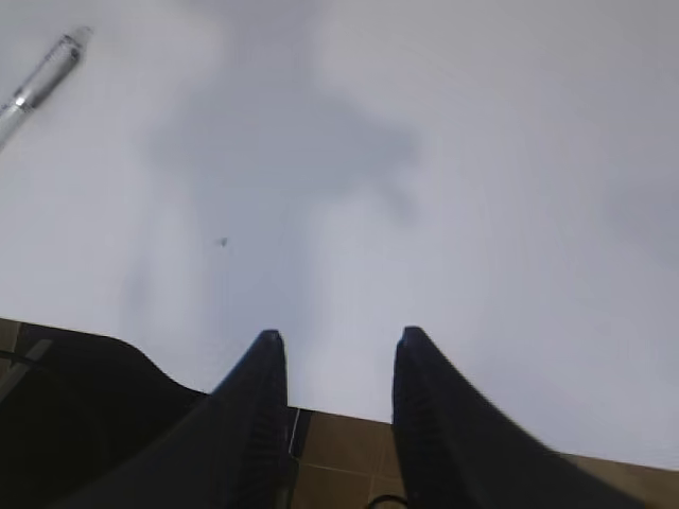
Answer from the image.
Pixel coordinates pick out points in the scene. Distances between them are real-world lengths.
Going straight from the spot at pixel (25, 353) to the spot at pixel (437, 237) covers 28.1 cm.
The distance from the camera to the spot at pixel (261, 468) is 9.1 cm.
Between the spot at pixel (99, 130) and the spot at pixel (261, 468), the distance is 29.9 cm.
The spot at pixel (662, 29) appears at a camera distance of 33.6 cm.
